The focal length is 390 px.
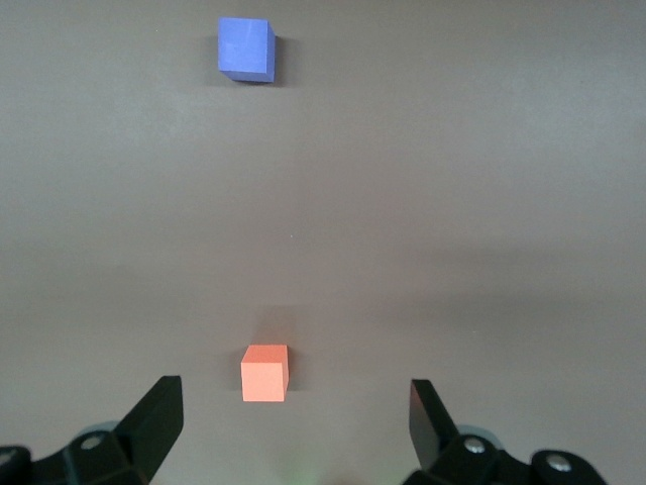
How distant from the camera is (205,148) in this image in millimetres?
555

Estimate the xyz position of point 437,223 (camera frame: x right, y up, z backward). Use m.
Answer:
(0.165, 0.030, -0.575)

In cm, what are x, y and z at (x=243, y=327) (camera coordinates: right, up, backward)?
(-12.9, -13.2, -61.4)

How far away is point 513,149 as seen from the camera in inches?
21.70

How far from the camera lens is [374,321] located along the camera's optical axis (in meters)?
0.609

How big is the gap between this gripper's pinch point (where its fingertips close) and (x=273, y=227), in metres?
0.429

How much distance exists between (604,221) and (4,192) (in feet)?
2.907

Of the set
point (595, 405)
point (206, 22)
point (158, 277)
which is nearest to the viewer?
point (206, 22)

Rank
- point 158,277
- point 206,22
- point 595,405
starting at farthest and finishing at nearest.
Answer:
point 595,405, point 158,277, point 206,22

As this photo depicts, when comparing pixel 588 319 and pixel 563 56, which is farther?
pixel 588 319

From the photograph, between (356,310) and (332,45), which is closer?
(332,45)

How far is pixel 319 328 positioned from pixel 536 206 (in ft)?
1.221

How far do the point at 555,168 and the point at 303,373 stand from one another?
1.608 ft

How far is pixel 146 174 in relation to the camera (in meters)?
0.564

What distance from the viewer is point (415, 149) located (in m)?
0.553

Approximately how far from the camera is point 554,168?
1.825 feet

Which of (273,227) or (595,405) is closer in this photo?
(273,227)

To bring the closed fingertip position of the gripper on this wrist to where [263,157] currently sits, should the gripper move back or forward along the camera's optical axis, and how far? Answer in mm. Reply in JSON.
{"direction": "forward", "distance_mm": 394}

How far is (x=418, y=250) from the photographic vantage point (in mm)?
584

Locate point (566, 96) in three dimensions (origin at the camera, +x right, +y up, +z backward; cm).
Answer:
(33.4, 20.4, -53.5)

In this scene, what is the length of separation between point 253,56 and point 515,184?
1.307 ft

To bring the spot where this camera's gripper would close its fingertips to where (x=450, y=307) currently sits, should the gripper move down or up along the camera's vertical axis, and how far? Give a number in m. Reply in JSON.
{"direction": "down", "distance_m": 0.039}

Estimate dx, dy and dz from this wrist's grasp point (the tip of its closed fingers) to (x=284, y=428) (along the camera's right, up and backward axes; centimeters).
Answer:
(-5.9, -25.0, -48.9)

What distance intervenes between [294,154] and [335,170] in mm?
63

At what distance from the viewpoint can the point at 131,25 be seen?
1.711 ft

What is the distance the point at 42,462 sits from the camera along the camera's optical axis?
0.339ft

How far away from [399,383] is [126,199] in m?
0.508
